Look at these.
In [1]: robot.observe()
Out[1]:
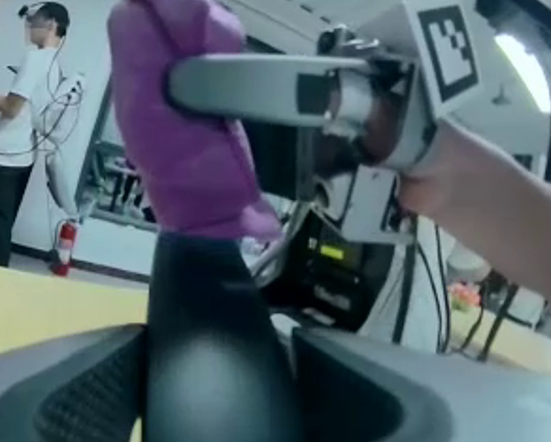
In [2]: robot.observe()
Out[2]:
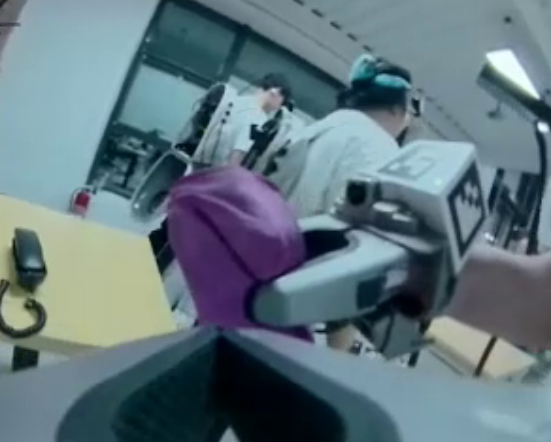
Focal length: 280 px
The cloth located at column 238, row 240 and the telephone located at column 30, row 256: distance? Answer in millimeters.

467 millimetres.

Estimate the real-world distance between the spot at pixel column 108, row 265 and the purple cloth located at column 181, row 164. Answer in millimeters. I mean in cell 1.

2569 millimetres.

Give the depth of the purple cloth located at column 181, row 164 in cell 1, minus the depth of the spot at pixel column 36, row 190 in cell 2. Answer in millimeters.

-1813 millimetres.

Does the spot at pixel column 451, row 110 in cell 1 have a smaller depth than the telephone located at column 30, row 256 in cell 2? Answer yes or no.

Yes.

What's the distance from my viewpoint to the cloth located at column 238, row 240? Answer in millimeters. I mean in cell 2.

145 millimetres.

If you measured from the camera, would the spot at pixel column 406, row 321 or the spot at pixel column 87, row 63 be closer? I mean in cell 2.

The spot at pixel column 406, row 321.

